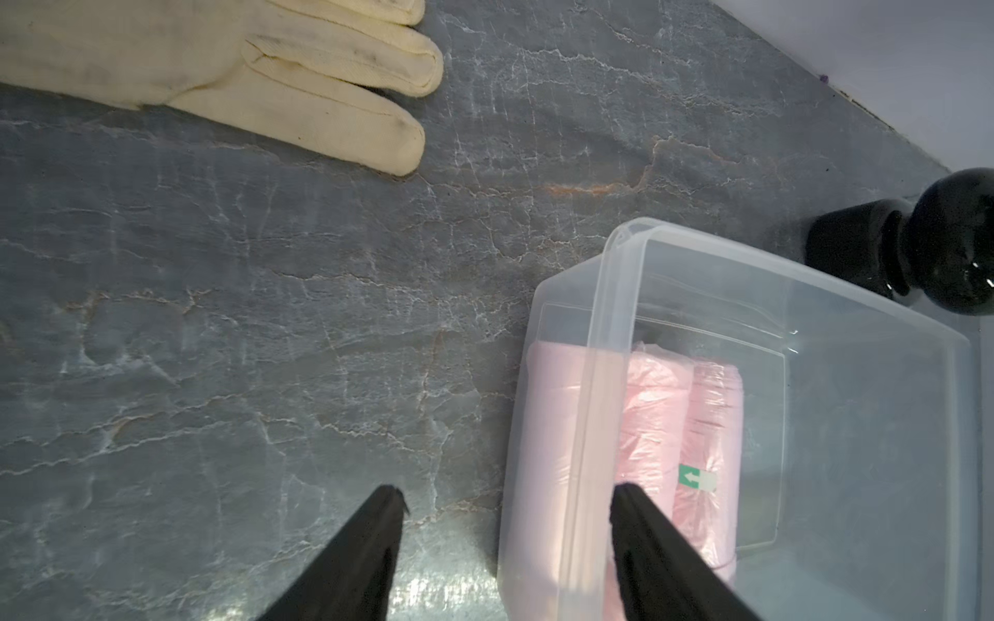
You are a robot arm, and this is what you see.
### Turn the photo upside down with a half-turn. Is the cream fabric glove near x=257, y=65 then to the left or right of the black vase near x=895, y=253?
Right

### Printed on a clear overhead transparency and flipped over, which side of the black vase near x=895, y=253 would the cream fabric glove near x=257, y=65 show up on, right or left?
Right

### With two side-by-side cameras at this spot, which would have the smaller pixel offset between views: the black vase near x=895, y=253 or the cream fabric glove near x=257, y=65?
The black vase

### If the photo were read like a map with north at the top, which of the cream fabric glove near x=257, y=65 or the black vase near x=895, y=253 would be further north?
The cream fabric glove

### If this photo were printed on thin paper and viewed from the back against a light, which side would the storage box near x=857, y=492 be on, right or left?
Left

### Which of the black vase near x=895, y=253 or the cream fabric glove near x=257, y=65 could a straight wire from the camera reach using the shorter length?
The cream fabric glove

